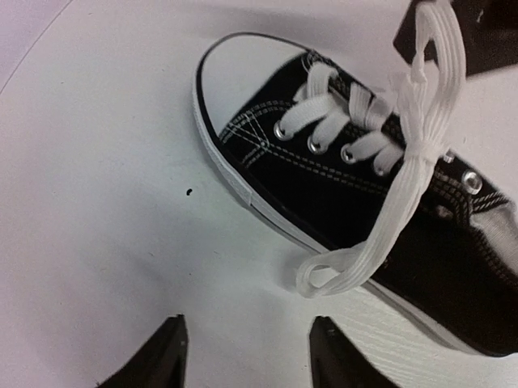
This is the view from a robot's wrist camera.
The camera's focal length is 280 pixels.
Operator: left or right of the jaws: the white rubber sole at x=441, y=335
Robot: right
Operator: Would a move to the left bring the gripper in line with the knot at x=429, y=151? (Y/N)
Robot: N
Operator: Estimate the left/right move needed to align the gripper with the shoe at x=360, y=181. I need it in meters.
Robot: 0.049 right
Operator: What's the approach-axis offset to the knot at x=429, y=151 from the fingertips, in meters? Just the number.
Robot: 0.019
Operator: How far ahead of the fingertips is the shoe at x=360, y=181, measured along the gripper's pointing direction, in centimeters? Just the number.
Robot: 4.6
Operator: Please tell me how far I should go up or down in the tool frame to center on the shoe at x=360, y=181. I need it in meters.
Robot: 0.039 up
